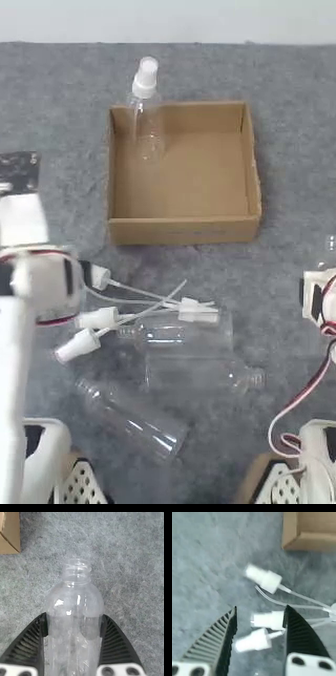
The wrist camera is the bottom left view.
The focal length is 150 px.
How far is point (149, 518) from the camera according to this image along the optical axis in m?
0.205

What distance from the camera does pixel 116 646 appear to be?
0.312 ft

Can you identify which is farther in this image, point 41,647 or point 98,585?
point 98,585

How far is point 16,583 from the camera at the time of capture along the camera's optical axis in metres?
0.186

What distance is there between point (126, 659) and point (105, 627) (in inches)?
1.36

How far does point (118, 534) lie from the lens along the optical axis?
20.0 centimetres

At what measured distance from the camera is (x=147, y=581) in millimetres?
195

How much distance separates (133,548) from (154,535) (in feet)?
0.112

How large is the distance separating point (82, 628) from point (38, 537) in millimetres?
130

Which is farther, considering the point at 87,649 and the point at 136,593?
the point at 136,593

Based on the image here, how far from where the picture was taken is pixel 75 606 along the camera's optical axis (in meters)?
0.142

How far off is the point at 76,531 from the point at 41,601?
9.9cm

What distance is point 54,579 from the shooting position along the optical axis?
0.189 metres

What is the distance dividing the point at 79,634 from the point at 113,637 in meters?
0.046

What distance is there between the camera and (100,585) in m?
0.191

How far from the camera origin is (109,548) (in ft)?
0.647

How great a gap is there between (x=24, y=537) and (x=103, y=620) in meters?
0.146

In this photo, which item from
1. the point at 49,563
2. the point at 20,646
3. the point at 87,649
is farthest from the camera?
the point at 49,563

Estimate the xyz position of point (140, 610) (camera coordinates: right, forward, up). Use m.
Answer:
(0.071, 0.190, -0.020)

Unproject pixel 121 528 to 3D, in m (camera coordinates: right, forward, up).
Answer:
(0.052, 0.202, 0.085)

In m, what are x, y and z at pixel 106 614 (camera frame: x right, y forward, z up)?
(0.030, 0.187, -0.025)

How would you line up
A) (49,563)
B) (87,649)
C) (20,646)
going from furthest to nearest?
1. (49,563)
2. (87,649)
3. (20,646)
